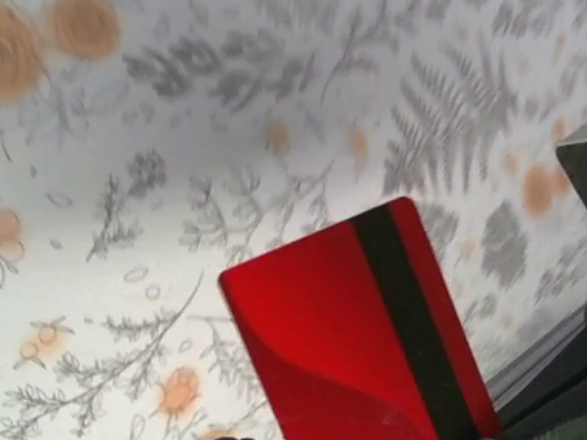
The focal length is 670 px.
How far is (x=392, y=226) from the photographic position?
0.533ft

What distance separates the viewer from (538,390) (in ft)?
0.57

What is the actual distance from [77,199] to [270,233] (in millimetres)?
98

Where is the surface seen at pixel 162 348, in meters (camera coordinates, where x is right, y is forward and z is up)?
(-0.058, 0.304, -0.058)

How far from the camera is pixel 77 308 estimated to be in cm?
28.0

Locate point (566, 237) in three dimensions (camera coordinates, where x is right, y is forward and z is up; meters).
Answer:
(0.222, 0.526, -0.015)

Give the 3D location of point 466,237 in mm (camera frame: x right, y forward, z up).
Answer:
(117, 442, -12)

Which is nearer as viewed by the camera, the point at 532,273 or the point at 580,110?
the point at 532,273

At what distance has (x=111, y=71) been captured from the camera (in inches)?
11.35

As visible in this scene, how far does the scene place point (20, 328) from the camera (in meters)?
0.27

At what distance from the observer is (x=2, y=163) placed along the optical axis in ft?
0.86

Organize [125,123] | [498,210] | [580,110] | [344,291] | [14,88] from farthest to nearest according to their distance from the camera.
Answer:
1. [580,110]
2. [498,210]
3. [125,123]
4. [14,88]
5. [344,291]

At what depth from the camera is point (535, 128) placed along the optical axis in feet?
1.62

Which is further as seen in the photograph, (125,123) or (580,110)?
(580,110)

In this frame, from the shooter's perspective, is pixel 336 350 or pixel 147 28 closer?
pixel 336 350

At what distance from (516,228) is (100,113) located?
0.32 metres

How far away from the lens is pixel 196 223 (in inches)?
12.36

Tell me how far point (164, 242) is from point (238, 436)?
0.10 m

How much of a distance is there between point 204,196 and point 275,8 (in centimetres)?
10.4

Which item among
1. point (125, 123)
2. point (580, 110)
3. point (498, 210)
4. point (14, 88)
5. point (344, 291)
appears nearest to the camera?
point (344, 291)

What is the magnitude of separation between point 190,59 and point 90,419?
16.4cm

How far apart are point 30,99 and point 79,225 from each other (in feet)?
0.17

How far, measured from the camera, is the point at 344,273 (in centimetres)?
16.3
